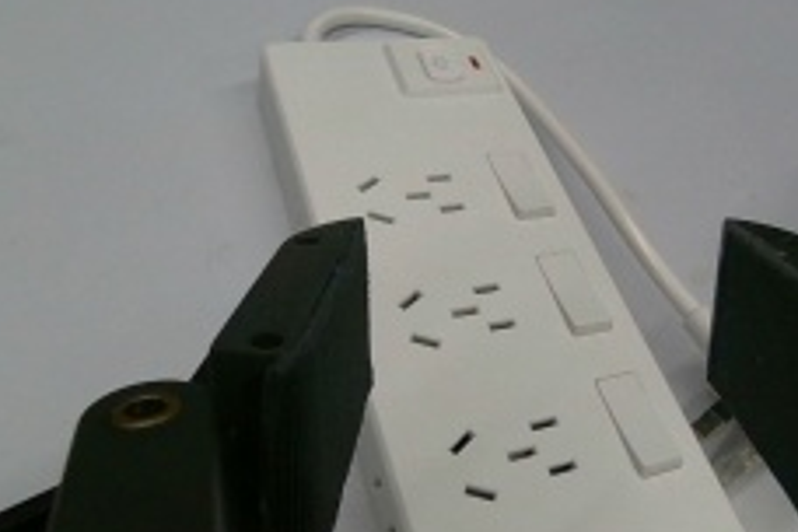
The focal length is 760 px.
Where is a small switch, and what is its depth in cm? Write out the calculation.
Location: (645, 439)
Endpoints: (615, 375), (662, 469)
Size in the image = √((662 - 615)² + (469 - 375)²) = 105 px
Physical size ≈ 2.8 cm
Distance from the camera = focal length × physical size / size in the image = 760 × 2.8 / 105 = 20.3 cm
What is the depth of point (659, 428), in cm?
20.6
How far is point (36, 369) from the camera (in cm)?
20.2
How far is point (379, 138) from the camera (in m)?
0.249
